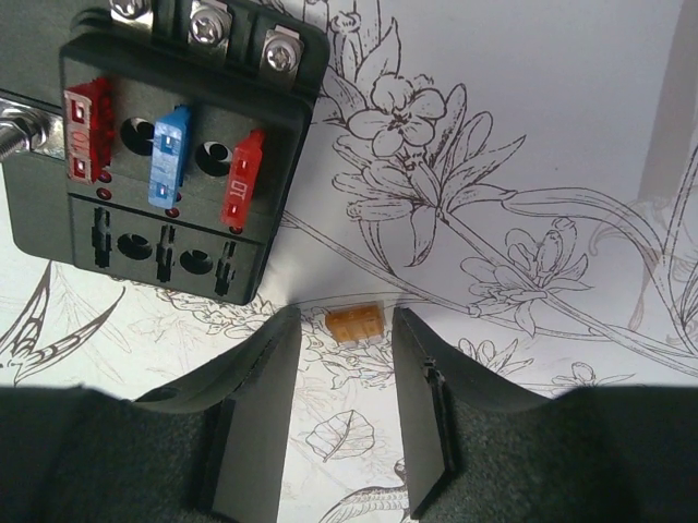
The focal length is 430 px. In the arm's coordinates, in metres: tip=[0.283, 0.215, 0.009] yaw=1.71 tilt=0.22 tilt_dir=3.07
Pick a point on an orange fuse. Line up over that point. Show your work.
Orange fuse: pixel (354, 324)
Going straight down, the gripper lands at: (336, 315)
Offset right in the picture: about 0.006 m
Offset up in the picture: about -0.003 m
Picture right, in the arm's axes = (cos(yaw), sin(yaw)) = (cos(1.71), sin(1.71)) = (-0.139, 0.990)
Picture up, in the arm's axes = (-sin(yaw), cos(yaw)) = (-0.990, -0.139)
Move = offset right * picture right + offset up * picture up = 0.006 * (-0.139, 0.990) + (-0.003) * (-0.990, -0.139) = (0.002, 0.006) m
New position = tip + move = (0.283, 0.215) + (0.002, 0.006) = (0.285, 0.221) m
Distance to move = sqrt(0.002^2 + 0.006^2) = 0.006 m
Lined up before the move (within 0.02 m)? 0.006 < 0.02, so yes
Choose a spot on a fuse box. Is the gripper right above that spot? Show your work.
Fuse box: pixel (182, 100)
Going straight down, the gripper lands at: (336, 315)
Offset right in the picture: about -0.028 m
Offset up in the picture: about 0.080 m
Picture right, in the arm's axes = (cos(yaw), sin(yaw)) = (cos(1.71), sin(1.71)) = (-0.139, 0.990)
Picture up, in the arm's axes = (-sin(yaw), cos(yaw)) = (-0.990, -0.139)
Move = offset right * picture right + offset up * picture up = -0.028 * (-0.139, 0.990) + 0.080 * (-0.990, -0.139) = (-0.075, -0.039) m
New position = tip + move = (0.283, 0.215) + (-0.075, -0.039) = (0.208, 0.176) m
Distance to move = sqrt((-0.075)^2 + (-0.039)^2) = 0.085 m
Lined up (within 0.02 m)? 0.085 >= 0.02, so no
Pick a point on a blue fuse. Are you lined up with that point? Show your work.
Blue fuse: pixel (172, 125)
Going straight down, the gripper lands at: (336, 315)
Offset right in the picture: about -0.027 m
Offset up in the picture: about 0.079 m
Picture right, in the arm's axes = (cos(yaw), sin(yaw)) = (cos(1.71), sin(1.71)) = (-0.139, 0.990)
Picture up, in the arm's axes = (-sin(yaw), cos(yaw)) = (-0.990, -0.139)
Move = offset right * picture right + offset up * picture up = -0.027 * (-0.139, 0.990) + 0.079 * (-0.990, -0.139) = (-0.074, -0.038) m
New position = tip + move = (0.283, 0.215) + (-0.074, -0.038) = (0.209, 0.177) m
Distance to move = sqrt((-0.074)^2 + (-0.038)^2) = 0.083 m
Lined up (within 0.02 m)? 0.083 >= 0.02, so no
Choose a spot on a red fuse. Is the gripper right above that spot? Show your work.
Red fuse: pixel (248, 153)
Going straight down, the gripper lands at: (336, 315)
Offset right in the picture: about -0.015 m
Offset up in the picture: about 0.073 m
Picture right, in the arm's axes = (cos(yaw), sin(yaw)) = (cos(1.71), sin(1.71)) = (-0.139, 0.990)
Picture up, in the arm's axes = (-sin(yaw), cos(yaw)) = (-0.990, -0.139)
Move = offset right * picture right + offset up * picture up = -0.015 * (-0.139, 0.990) + 0.073 * (-0.990, -0.139) = (-0.070, -0.025) m
New position = tip + move = (0.283, 0.215) + (-0.070, -0.025) = (0.213, 0.190) m
Distance to move = sqrt((-0.070)^2 + (-0.025)^2) = 0.074 m
Lined up (within 0.02 m)? 0.074 >= 0.02, so no
